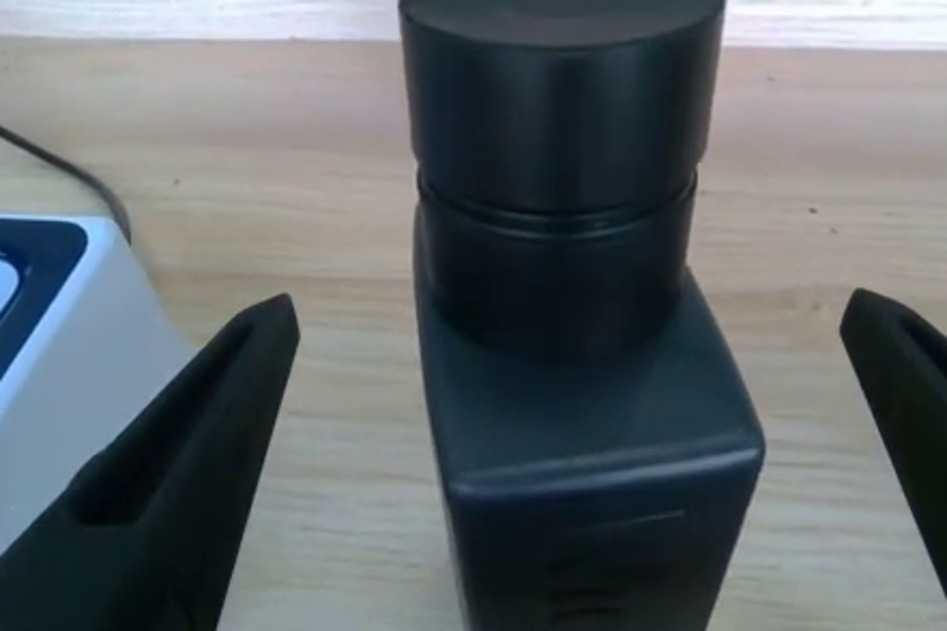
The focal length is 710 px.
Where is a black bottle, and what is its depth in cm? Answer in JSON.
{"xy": [600, 441], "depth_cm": 7.2}
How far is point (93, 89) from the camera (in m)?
0.362
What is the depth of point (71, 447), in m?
0.146
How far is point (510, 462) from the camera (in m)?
0.070
